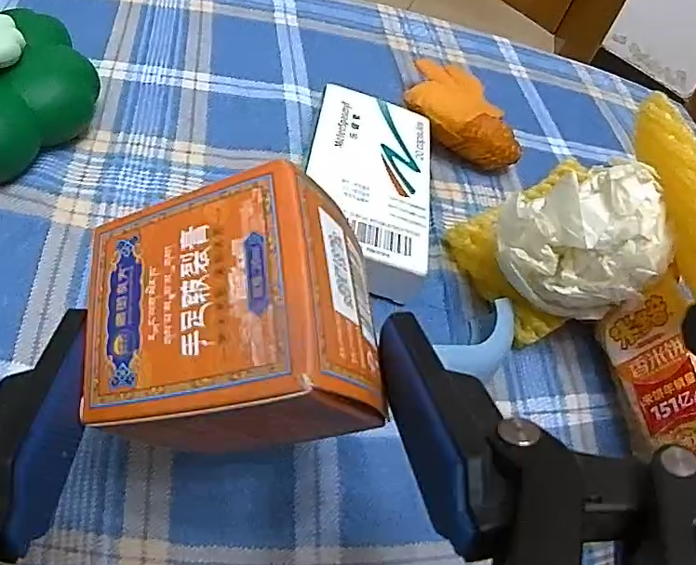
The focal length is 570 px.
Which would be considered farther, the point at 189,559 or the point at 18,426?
the point at 189,559

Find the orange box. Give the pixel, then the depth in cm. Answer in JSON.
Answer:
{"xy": [227, 304], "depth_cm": 9.8}

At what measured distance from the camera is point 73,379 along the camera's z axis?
98 millimetres

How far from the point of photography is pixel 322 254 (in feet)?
0.340

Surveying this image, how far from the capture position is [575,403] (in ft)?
0.686

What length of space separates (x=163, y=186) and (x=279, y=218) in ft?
0.393

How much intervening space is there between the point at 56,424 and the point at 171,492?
0.071 metres

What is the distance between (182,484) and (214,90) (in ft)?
0.563

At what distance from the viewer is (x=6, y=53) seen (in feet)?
0.549

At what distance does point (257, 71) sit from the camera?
0.847 ft

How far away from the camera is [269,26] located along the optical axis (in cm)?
28.4

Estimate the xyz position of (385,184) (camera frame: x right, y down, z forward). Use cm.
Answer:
(1.4, -3.6, 21.2)

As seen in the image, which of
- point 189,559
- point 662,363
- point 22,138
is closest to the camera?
point 189,559

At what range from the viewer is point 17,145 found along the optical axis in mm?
171

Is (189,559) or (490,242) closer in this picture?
(189,559)

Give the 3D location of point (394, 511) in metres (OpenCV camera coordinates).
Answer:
(0.016, 0.071, 0.166)

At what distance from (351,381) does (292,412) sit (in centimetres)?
1.1

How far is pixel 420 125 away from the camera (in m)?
0.241
